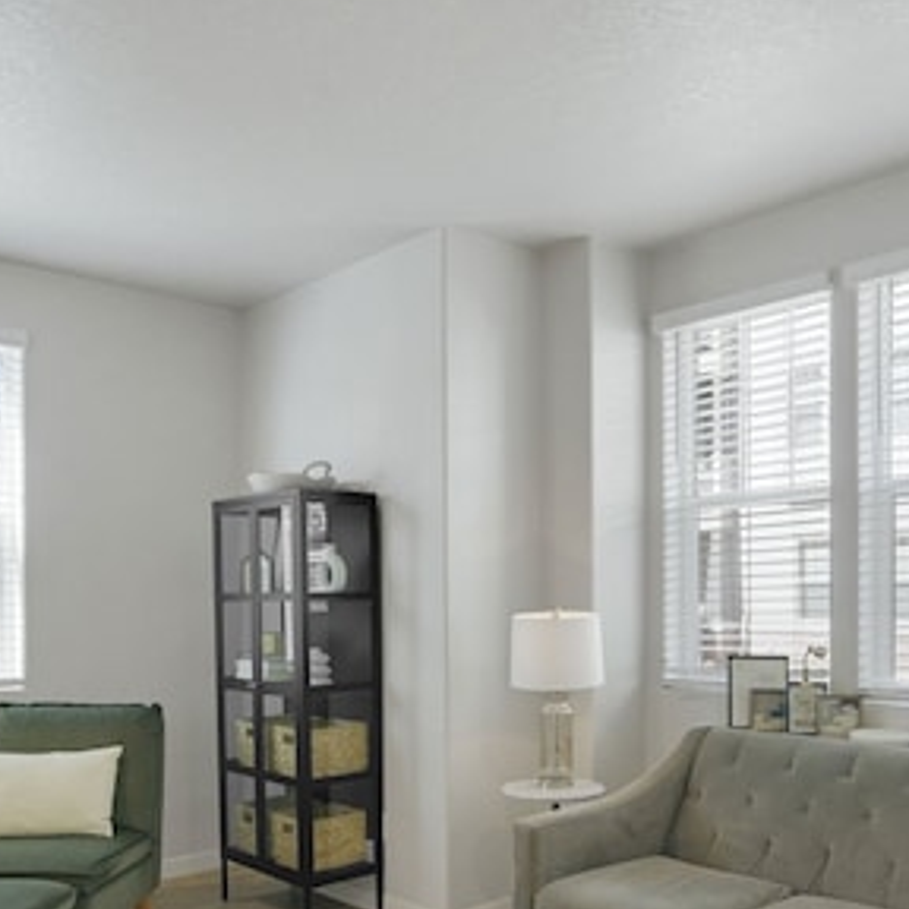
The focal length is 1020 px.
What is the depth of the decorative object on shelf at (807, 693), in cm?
368.2
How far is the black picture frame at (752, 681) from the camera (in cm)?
379.3
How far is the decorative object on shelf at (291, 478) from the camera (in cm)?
440.2
